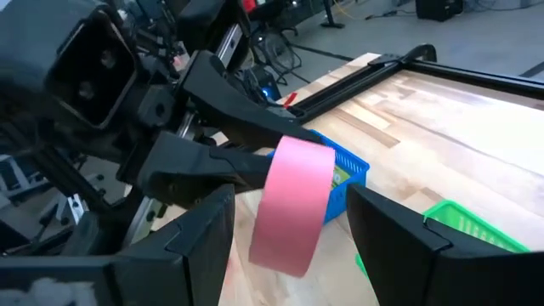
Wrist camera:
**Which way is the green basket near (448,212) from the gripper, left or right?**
right

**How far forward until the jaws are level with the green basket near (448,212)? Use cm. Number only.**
13.4

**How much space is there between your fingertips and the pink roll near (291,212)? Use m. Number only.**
0.019

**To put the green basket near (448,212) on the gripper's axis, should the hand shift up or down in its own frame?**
down

